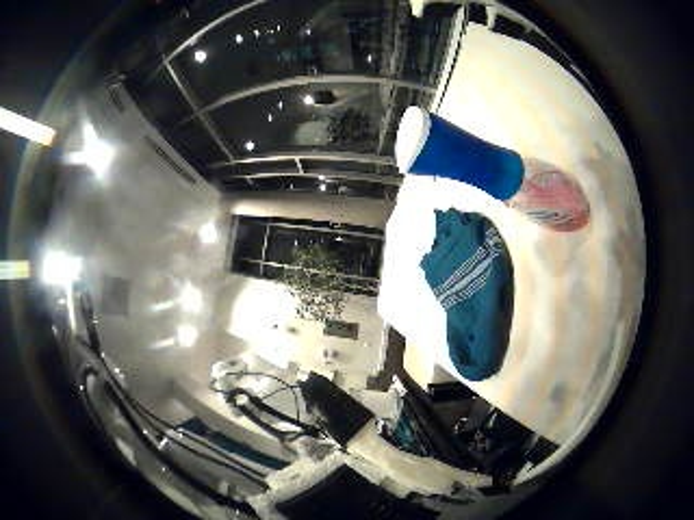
[request] Q: distance between the spot at <309, 204> and the spot at <209, 308> (feet)? Answer in JSON.
[reply] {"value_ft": 10.5}
[request] Say how far the spot at <226, 204> is from the spot at <272, 146>. Give it in feet. Answer in JSON.
[reply] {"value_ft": 5.4}
[request] What is the depth value of the spot at <226, 204> (feet)? Answer in JSON.
[reply] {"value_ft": 9.9}
